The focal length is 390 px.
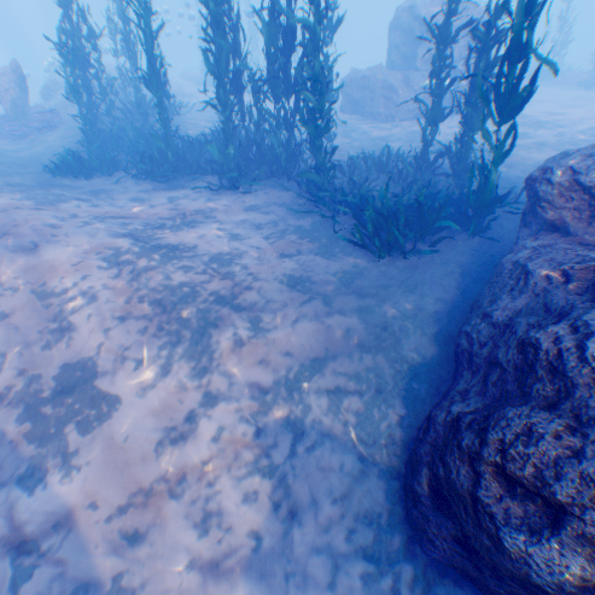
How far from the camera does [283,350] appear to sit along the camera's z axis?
5530mm

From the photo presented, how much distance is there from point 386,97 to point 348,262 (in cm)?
1302

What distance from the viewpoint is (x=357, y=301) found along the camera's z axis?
623 cm

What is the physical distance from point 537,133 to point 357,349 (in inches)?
530

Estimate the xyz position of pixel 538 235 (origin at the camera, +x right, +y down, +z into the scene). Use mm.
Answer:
(3744, -978, 6125)

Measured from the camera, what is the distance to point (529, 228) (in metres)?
6.37

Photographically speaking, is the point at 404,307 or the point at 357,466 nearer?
the point at 357,466

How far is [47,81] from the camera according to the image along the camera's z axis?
29385mm

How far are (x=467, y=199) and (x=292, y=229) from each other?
11.1ft

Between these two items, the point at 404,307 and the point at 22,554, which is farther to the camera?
the point at 404,307

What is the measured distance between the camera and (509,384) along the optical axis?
13.6 feet

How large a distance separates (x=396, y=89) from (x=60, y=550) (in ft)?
59.5

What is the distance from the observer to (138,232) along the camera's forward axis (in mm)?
7307

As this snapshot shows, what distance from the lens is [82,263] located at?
6149mm

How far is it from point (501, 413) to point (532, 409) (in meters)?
0.26

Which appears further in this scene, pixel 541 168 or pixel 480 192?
pixel 480 192

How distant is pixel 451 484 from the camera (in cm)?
392

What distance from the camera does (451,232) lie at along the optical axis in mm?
7769

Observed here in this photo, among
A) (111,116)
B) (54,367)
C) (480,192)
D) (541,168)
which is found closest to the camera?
(54,367)

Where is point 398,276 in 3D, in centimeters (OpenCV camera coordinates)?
(171, -37, 664)

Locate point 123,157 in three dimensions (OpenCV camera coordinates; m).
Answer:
(-5.96, -4.81, 12.69)

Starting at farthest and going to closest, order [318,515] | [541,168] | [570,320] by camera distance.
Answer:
[541,168] > [318,515] > [570,320]

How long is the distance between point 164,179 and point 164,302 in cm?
638
